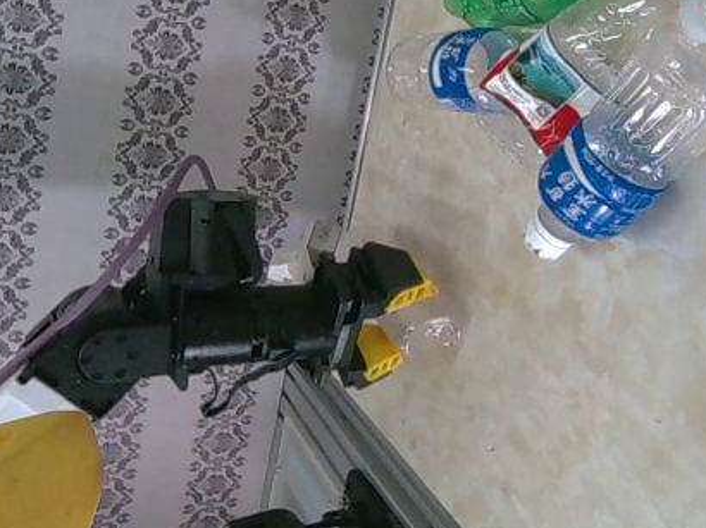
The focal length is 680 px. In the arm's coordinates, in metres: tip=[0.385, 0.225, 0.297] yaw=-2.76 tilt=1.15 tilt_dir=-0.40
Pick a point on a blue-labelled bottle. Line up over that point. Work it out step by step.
Blue-labelled bottle: pixel (681, 88)
Where the gripper would land: right of the image
Error right in the image ≈ -0.120 m
Error up in the image ≈ 0.147 m
Image right, in the arm's axes = (cos(yaw), sin(yaw)) = (cos(-2.76), sin(-2.76)) = (-0.928, -0.372)
Image up, in the arm's axes = (-sin(yaw), cos(yaw)) = (0.372, -0.928)
Move = error right * image right + error up * image up = -0.120 * (-0.928, -0.372) + 0.147 * (0.372, -0.928) = (0.166, -0.092) m
Goal = tip + move = (0.385, 0.225) + (0.166, -0.092) = (0.551, 0.133) m
Distance to move = sqrt(0.166^2 + (-0.092)^2) = 0.190 m
Lined up before the move (within 0.02 m)? 0.190 >= 0.02, so no
